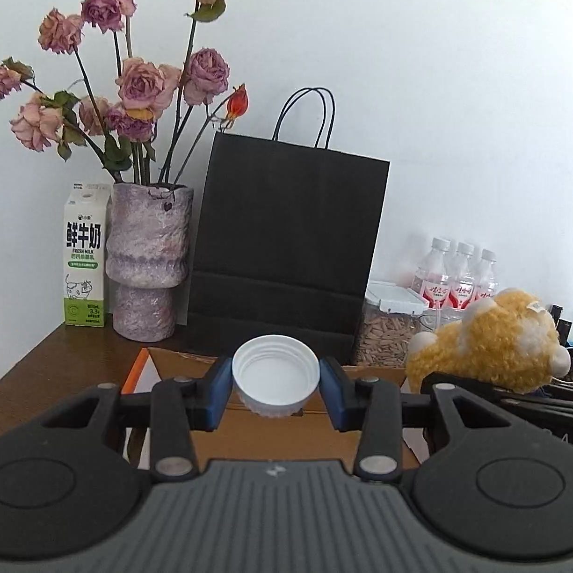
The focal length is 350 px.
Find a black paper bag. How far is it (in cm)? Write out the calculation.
Location: (289, 221)
Edge pixels: (197, 240), (369, 268)
Size in the image = sqrt((369 - 197)**2 + (268 - 240)**2) = 174 px
Real size ~ 24.9 cm
Depth = focal length * real size / size in the image = 350 * 24.9 / 174 = 50.1 cm
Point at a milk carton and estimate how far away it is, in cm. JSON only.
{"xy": [86, 208], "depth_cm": 47.5}
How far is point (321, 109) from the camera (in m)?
0.543
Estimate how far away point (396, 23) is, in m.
0.499
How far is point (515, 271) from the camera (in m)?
0.637
